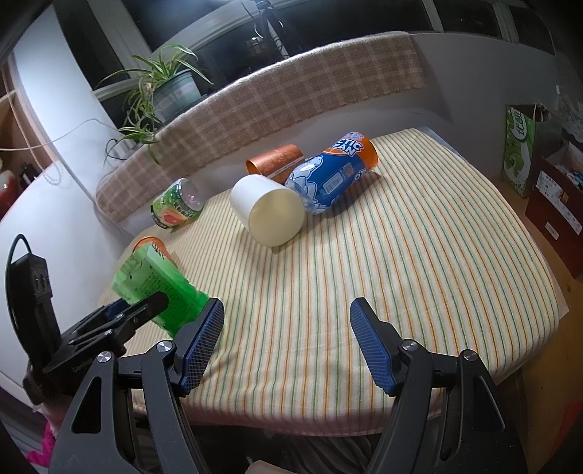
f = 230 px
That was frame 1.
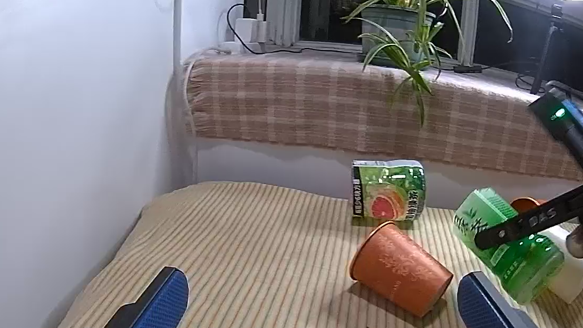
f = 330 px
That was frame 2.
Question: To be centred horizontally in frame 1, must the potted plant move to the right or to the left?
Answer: right

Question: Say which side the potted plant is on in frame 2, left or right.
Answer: right

